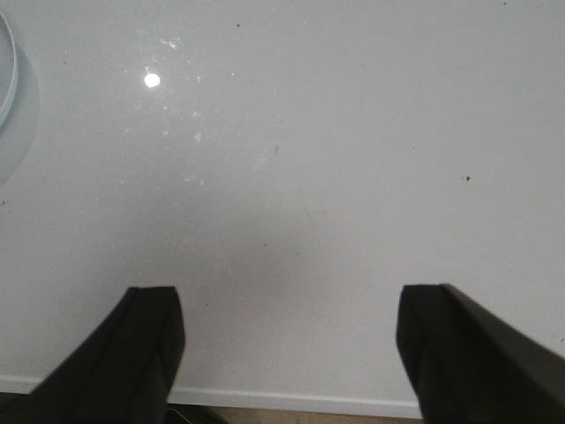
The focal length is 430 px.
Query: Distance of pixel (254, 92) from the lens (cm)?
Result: It's 34.9 centimetres away.
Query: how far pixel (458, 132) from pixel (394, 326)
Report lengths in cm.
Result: 16.3 centimetres or so.
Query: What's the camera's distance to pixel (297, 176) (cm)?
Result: Somewhere near 33.1 centimetres.
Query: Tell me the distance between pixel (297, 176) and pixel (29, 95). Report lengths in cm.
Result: Just about 21.4 centimetres.
